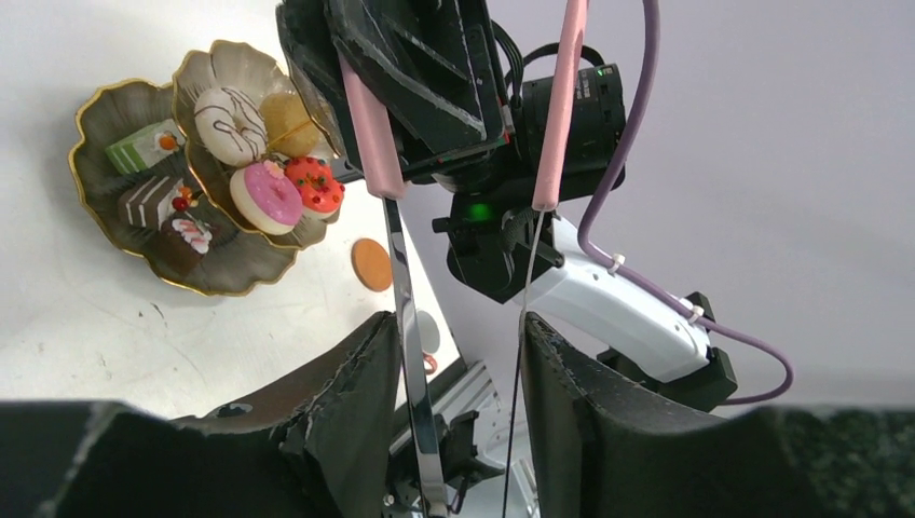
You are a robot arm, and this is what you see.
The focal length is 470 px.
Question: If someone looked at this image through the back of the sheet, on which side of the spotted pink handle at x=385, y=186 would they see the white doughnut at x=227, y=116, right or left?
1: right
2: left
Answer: 1

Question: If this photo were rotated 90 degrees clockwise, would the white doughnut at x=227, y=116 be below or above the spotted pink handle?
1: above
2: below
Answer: 1

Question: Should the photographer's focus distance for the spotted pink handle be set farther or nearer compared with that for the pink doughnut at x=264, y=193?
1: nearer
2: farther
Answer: 1

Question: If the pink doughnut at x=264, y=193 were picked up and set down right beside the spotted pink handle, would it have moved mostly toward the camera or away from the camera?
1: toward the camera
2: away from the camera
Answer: 1

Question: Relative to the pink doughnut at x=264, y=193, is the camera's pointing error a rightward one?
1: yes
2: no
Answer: 1

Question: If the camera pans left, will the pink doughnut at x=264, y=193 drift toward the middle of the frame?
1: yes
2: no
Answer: 1

